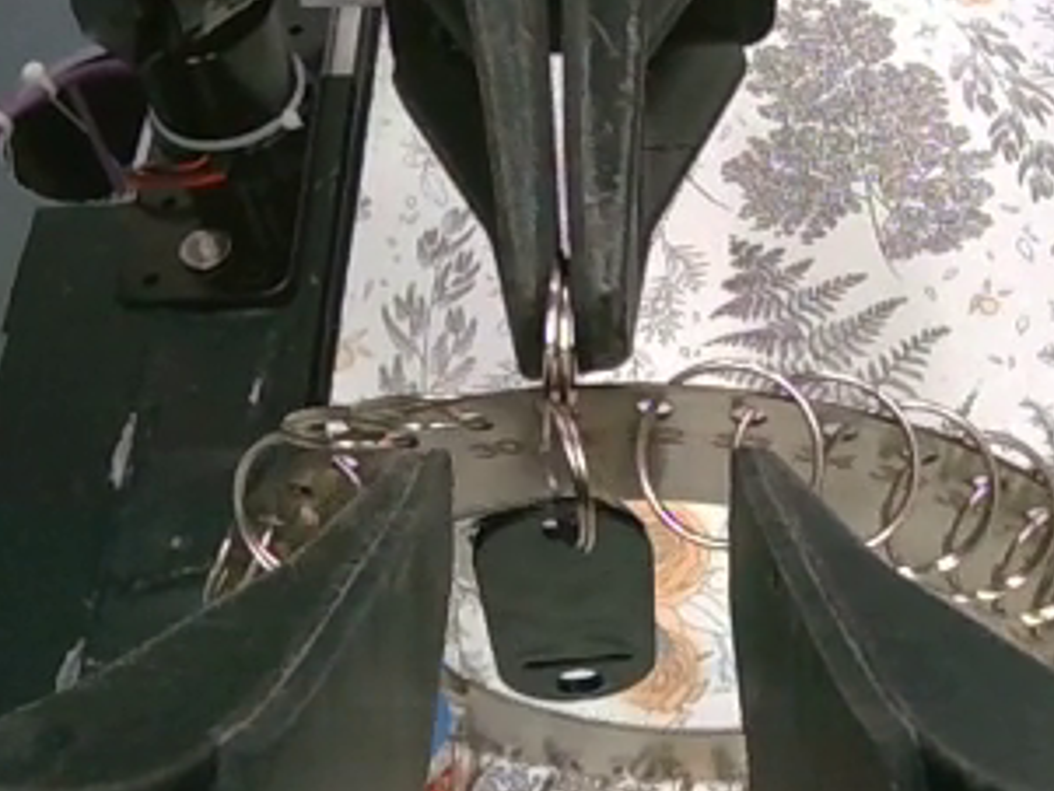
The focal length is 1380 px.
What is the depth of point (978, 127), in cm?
56.4
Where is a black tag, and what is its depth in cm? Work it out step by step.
Location: (565, 603)
Opposite edges: (486, 603), (654, 596)
Size in pixels = sqrt((654 - 486)^2 + (603 - 596)^2) = 168 px
Real size: about 2.1 cm
Depth = focal length * real size / size in pixels = 1380 * 2.1 / 168 = 17.2 cm
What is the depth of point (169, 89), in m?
0.535
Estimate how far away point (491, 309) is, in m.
0.519
